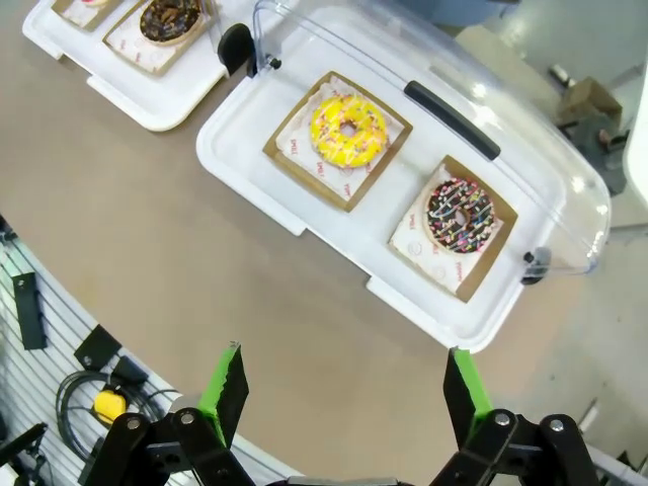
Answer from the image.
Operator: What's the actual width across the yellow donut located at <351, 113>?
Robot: Approximately 92 millimetres.
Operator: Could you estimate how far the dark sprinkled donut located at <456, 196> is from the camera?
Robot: 426 millimetres.
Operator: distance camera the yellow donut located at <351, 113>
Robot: Somewhere near 426 millimetres.
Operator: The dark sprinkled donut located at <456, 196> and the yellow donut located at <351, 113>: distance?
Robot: Around 162 millimetres.
